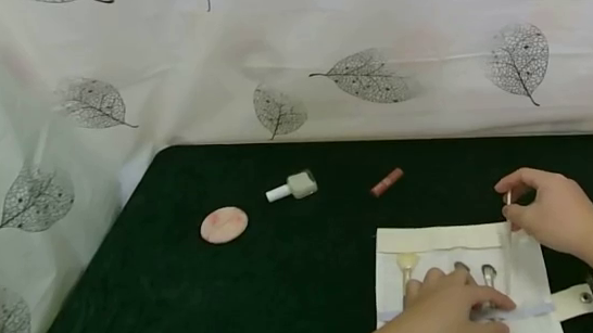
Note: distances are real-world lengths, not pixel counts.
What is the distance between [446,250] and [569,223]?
17.1 cm

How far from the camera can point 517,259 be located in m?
0.579

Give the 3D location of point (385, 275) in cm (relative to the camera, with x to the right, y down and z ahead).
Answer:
(10.3, 13.7, 61.1)

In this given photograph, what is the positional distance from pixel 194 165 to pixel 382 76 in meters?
0.343

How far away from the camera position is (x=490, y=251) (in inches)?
23.38

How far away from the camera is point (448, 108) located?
670mm

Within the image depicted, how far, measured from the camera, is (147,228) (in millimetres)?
759

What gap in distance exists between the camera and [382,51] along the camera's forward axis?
612mm

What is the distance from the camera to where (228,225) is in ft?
2.344

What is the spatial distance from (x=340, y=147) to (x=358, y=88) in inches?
5.54

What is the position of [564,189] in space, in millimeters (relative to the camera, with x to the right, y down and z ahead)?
(269, 29, 495)

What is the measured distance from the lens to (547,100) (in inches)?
24.20

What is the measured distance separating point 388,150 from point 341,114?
0.341ft

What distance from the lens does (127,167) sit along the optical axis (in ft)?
2.769

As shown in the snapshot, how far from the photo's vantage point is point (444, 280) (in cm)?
54.8

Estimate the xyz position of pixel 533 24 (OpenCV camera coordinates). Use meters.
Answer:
(0.272, -0.178, 0.542)

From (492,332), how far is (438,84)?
0.321 metres

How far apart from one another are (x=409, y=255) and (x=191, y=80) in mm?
390
